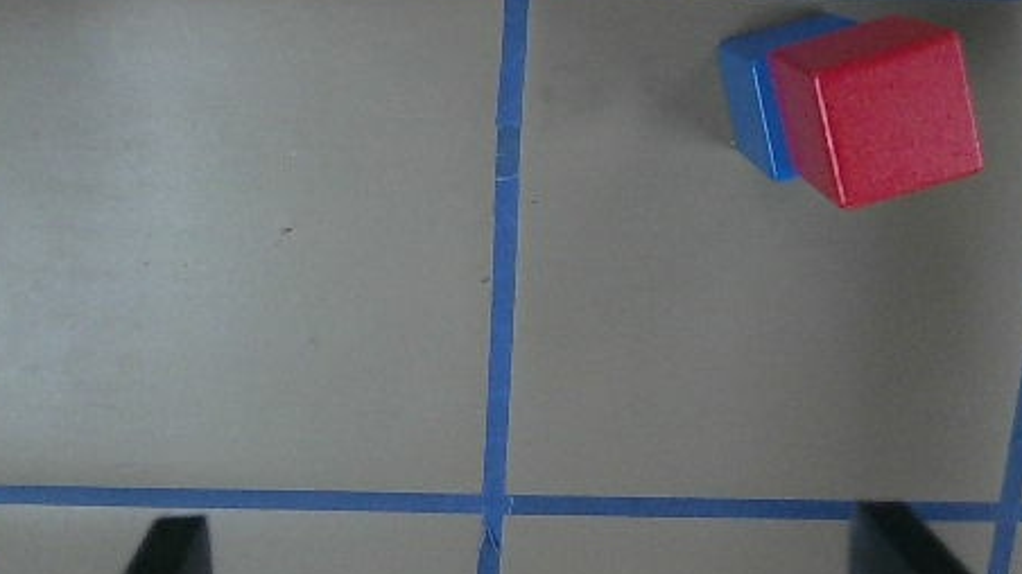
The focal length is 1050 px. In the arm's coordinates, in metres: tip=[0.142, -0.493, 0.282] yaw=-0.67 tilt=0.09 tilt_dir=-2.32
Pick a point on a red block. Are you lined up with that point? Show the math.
Red block: pixel (876, 102)
Going straight down, the gripper lands at: (480, 169)
Error right in the image ≈ 0.126 m
Error up in the image ≈ 0.040 m
Image right, in the arm's axes = (cos(yaw), sin(yaw)) = (cos(-0.67), sin(-0.67)) = (0.784, -0.621)
Image up, in the arm's axes = (-sin(yaw), cos(yaw)) = (0.621, 0.784)
Move = error right × image right + error up × image up = 0.126 × (0.784, -0.621) + 0.040 × (0.621, 0.784) = (0.124, -0.047) m
Goal = tip + move = (0.142, -0.493) + (0.124, -0.047) = (0.266, -0.540) m
Distance to move = √(0.124² + (-0.047)²) = 0.133 m
Lined up (within 0.02 m)? 0.133 ≥ 0.02, so no
